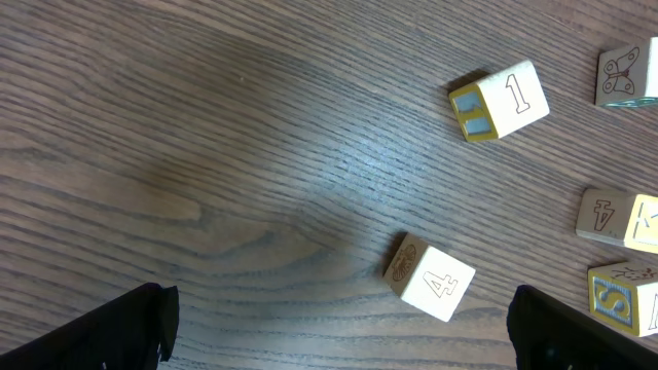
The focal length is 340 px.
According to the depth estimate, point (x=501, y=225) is 200 millimeters from the camera.
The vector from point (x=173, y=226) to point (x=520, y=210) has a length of 199 millimeters.
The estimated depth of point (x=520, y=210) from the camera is 201 millimeters.
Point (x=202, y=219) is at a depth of 175 millimeters.
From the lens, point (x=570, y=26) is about 197 millimeters away.
